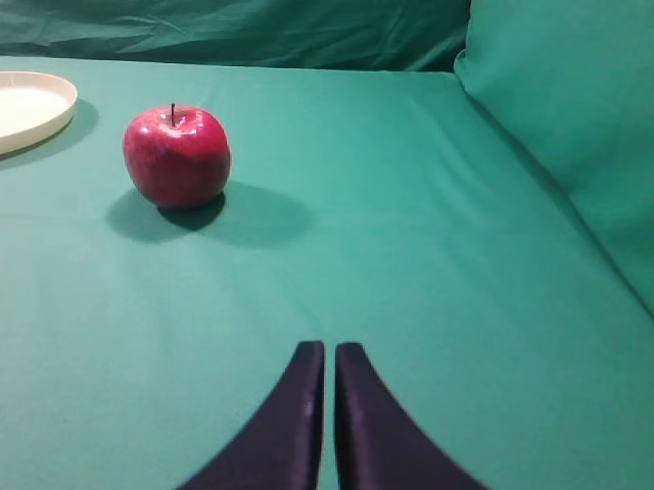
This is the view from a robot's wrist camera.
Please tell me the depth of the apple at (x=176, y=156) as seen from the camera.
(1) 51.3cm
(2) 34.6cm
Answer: (2) 34.6cm
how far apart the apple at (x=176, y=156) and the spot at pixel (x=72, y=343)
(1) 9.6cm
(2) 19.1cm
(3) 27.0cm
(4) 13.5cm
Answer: (4) 13.5cm
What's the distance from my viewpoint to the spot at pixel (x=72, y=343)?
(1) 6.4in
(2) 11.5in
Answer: (2) 11.5in
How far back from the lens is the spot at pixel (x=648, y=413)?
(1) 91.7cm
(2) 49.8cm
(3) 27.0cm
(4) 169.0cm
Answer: (3) 27.0cm
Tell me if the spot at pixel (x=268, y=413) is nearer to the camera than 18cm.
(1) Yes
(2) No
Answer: (1) Yes
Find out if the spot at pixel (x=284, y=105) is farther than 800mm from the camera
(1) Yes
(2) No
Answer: (2) No
